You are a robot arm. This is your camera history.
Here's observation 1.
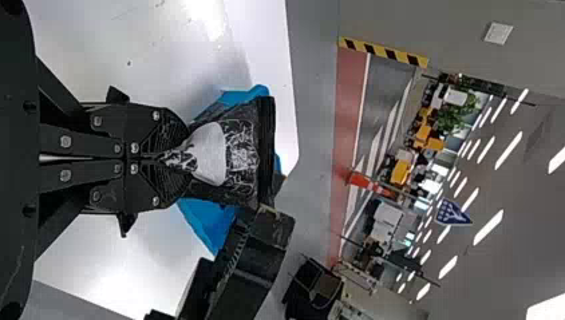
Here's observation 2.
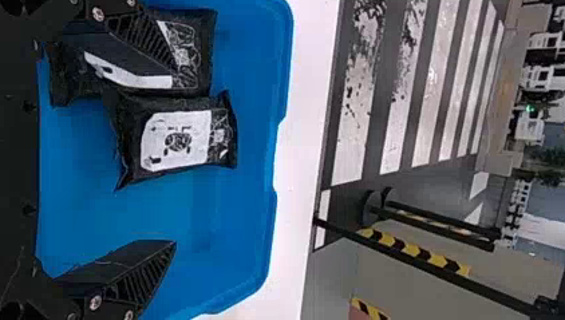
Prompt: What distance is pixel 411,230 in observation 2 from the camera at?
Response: 8.2 ft

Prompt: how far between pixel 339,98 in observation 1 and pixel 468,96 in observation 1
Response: 24.5 ft

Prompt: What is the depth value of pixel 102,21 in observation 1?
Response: 1.0 ft

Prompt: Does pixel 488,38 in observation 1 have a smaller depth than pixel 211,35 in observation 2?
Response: No

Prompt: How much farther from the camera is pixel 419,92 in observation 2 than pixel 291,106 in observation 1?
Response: 6.7 ft

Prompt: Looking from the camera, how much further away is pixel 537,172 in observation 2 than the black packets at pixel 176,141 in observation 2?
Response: 32.2 ft

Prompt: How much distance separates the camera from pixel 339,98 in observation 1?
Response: 10.8 ft

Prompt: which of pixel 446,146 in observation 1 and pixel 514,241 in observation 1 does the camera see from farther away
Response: Pixel 446,146 in observation 1

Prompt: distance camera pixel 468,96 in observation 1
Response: 28.6 ft

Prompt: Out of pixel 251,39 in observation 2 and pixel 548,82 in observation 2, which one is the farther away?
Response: Pixel 548,82 in observation 2

